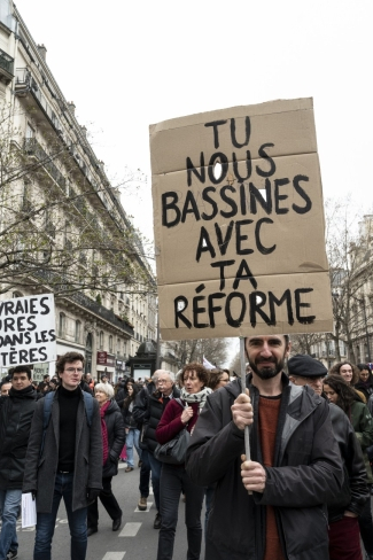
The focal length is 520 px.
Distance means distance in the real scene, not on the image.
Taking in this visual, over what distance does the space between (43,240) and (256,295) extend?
13.0 meters

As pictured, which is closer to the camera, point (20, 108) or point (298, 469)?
point (298, 469)

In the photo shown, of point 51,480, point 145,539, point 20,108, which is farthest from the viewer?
point 20,108

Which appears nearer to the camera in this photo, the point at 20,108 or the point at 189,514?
the point at 189,514

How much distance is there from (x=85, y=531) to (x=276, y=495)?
2766mm

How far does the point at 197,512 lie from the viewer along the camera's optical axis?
4.81 metres

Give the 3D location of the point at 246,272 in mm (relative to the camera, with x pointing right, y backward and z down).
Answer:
(316, -2759, -40)

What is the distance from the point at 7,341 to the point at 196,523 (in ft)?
8.53

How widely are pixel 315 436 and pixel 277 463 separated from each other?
0.70 feet

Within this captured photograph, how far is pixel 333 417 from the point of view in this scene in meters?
3.45

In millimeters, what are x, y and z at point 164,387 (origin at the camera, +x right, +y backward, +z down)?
(-275, -6551, 1351)

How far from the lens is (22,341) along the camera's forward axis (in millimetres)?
5393

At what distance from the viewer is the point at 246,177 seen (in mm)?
2858

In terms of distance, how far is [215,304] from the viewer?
2.76 metres

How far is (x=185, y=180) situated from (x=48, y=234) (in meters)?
13.4

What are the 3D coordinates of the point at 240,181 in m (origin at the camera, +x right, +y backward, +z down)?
(0.30, -2.87, -0.54)

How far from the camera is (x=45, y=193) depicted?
15612 mm

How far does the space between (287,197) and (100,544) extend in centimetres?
480

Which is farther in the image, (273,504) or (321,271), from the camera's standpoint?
(321,271)

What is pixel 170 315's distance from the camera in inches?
111

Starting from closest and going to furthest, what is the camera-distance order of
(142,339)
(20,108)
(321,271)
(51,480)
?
(321,271), (51,480), (20,108), (142,339)

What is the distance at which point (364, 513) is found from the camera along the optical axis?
453cm

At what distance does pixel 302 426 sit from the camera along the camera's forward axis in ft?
7.80
